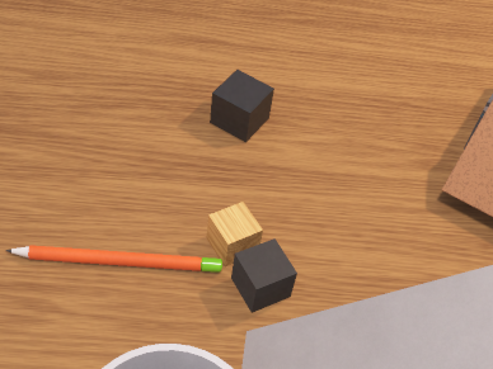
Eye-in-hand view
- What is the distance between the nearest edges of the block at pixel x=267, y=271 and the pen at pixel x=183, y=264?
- 0.7cm
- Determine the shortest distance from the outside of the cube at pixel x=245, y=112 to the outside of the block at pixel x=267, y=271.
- 10.2cm
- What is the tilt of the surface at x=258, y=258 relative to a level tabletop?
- 0 deg
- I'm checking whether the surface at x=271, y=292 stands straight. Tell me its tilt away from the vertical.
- 0 deg
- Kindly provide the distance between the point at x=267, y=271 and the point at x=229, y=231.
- 3.7cm
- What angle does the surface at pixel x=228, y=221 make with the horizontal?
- 0 deg
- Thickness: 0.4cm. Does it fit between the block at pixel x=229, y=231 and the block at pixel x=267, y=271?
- yep
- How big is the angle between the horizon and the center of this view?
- 50 deg
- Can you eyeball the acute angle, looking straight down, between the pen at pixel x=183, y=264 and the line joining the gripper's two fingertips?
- 1 deg
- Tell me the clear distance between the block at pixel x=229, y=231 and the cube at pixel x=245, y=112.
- 7.2cm
